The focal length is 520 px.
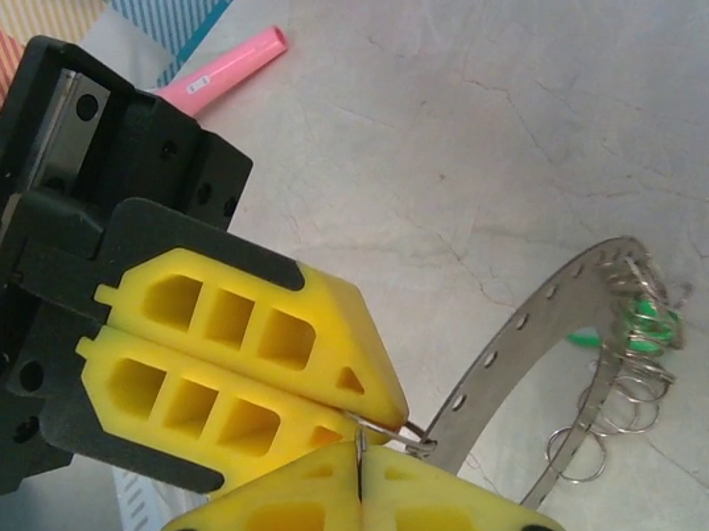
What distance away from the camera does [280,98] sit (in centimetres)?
43.0

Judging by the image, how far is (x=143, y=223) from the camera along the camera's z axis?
10.2 cm

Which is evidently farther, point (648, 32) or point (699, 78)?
point (648, 32)

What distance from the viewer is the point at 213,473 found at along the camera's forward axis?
102 mm

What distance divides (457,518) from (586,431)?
17.0 cm

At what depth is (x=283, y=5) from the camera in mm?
480

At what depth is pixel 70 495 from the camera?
0.41m

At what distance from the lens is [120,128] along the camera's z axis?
0.13 metres

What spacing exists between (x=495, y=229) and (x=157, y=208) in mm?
203

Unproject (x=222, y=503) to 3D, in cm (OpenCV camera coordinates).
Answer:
(-1.8, 3.2, 6.9)

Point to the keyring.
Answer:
(528,316)

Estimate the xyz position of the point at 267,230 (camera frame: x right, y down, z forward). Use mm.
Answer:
(-64, -25, 381)

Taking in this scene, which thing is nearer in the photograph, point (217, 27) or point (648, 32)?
point (648, 32)

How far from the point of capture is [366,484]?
7.4 cm

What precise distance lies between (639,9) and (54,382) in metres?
0.30

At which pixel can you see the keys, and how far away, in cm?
(644, 318), 20.6 cm

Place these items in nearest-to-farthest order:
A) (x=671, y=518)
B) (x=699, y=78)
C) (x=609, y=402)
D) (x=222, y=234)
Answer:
1. (x=222, y=234)
2. (x=671, y=518)
3. (x=609, y=402)
4. (x=699, y=78)

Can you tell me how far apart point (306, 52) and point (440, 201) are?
212mm

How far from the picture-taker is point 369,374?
10.4 centimetres
